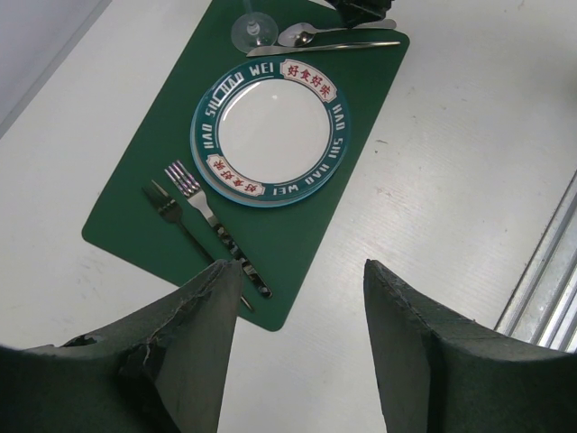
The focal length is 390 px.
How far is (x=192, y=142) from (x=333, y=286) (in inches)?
10.24

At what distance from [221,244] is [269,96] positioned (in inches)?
8.28

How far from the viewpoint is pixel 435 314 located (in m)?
0.09

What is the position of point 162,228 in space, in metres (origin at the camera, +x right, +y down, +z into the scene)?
(-0.169, 0.020, 0.513)

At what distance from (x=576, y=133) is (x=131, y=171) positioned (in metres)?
0.61

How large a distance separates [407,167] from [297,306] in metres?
0.23

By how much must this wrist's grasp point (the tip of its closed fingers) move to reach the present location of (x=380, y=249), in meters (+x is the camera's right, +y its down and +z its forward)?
(0.113, 0.016, 0.335)

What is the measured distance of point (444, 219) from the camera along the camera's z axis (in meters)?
0.48

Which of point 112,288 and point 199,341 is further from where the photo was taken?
point 112,288

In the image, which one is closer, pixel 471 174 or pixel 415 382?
pixel 415 382

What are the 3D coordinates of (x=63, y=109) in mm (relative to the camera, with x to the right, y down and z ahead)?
(-331, -155, 571)

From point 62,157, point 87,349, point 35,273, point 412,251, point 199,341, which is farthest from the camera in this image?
point 62,157

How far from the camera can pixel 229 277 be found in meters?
0.13

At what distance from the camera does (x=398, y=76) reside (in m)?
0.54

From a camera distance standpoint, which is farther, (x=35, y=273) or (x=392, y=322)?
(x=35, y=273)

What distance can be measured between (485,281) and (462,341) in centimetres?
44.9

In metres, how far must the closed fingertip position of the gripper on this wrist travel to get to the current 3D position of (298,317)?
0.34

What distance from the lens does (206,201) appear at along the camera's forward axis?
0.51 m

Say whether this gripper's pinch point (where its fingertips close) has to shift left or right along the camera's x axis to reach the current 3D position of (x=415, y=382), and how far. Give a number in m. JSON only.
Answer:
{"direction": "right", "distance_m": 0.025}

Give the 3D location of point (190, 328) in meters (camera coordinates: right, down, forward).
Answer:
(-0.022, 0.026, 0.086)

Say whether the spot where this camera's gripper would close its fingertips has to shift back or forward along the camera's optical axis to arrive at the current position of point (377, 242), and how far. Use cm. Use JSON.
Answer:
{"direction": "forward", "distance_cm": 33.8}

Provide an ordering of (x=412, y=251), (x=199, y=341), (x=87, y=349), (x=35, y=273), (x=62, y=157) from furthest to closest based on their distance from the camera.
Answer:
(x=62, y=157) > (x=35, y=273) > (x=412, y=251) > (x=199, y=341) > (x=87, y=349)

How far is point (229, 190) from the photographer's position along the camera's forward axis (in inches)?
19.49

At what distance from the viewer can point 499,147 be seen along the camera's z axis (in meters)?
0.50

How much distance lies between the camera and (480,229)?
47.9cm

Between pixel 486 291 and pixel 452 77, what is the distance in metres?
0.29

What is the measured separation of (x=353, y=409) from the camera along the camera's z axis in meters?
0.44
